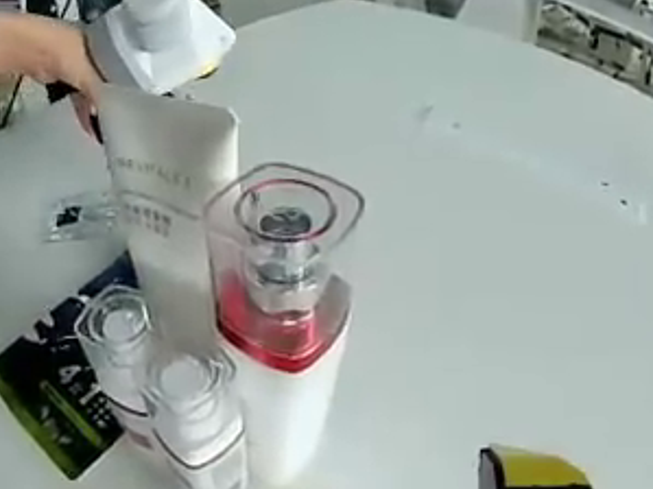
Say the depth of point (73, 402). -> Roughly 0.230m.
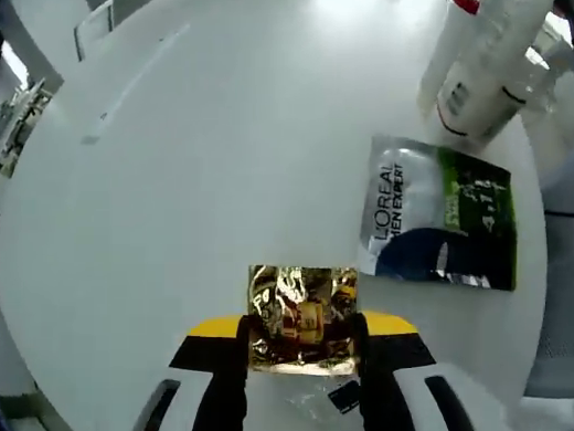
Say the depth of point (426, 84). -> Roughly 0.167m.
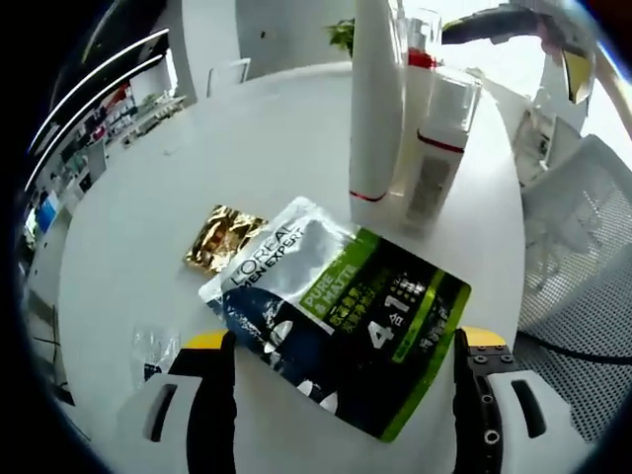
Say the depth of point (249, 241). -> Roughly 0.158m.
